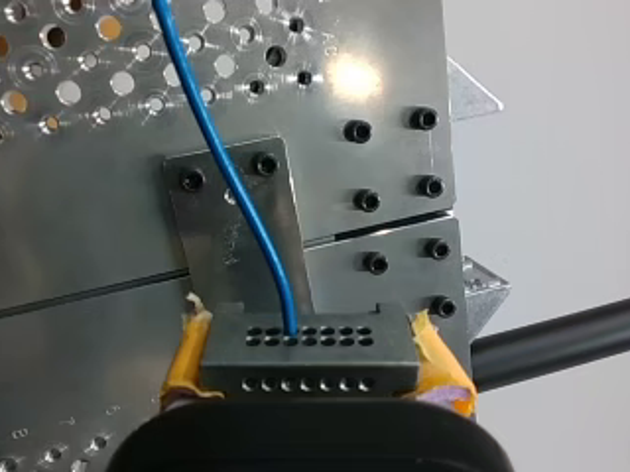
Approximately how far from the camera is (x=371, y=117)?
25.3 cm

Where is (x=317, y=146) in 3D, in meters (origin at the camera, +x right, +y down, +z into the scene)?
(0.001, -0.038, 0.251)

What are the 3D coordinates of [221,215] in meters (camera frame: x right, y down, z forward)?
(-0.039, -0.009, 0.243)

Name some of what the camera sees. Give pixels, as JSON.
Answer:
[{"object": "grey rectangular connector block", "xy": [312, 353]}]

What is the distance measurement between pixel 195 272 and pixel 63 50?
0.322ft

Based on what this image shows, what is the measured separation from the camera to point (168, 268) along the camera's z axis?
249mm

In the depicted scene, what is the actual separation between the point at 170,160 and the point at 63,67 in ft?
0.165

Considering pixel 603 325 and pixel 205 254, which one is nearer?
pixel 205 254

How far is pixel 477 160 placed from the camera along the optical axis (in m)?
0.312

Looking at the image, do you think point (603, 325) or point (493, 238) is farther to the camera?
point (603, 325)

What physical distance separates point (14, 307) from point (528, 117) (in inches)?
10.28

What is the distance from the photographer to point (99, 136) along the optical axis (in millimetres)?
229

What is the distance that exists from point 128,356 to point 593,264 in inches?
10.35

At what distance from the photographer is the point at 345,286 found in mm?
270

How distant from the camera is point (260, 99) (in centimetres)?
24.0

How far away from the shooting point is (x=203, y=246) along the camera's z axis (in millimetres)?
245

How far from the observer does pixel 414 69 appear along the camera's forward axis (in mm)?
252

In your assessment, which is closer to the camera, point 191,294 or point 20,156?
point 20,156
